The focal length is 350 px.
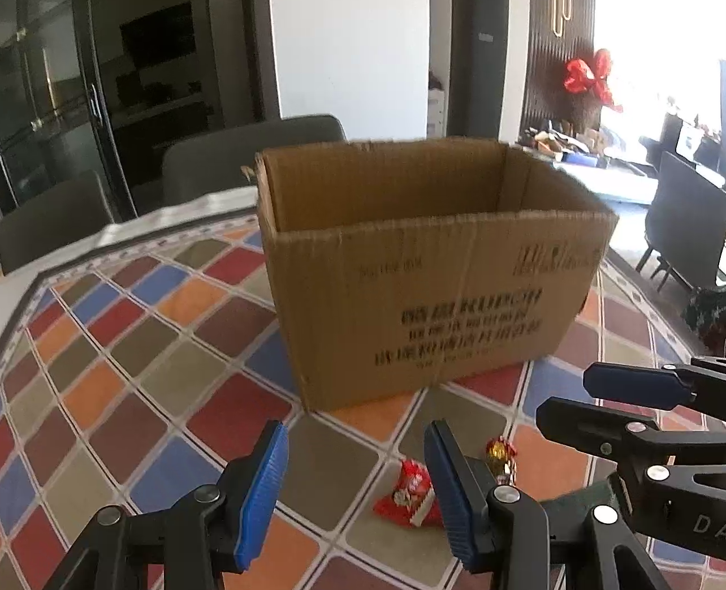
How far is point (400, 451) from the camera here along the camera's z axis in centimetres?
22.2

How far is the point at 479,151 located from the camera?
0.290m

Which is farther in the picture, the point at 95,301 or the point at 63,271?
the point at 63,271

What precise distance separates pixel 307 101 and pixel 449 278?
1248mm

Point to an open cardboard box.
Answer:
(434, 295)

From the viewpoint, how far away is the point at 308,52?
1.042 meters

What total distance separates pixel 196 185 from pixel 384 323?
1.836ft

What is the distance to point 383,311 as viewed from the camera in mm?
189

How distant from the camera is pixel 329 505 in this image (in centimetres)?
19.2

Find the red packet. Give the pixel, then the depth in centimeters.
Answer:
(409,493), 18.3 centimeters

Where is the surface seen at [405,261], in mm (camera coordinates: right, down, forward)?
(21, -17, 171)

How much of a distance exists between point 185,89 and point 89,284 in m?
3.133

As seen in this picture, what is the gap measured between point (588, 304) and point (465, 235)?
0.273 m

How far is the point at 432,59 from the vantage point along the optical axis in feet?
9.971

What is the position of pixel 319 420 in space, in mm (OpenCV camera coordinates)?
(-32, 92, 242)

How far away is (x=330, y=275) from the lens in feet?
0.543

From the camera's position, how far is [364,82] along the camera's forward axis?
1174mm

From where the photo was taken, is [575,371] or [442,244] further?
[575,371]

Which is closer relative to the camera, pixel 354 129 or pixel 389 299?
pixel 389 299
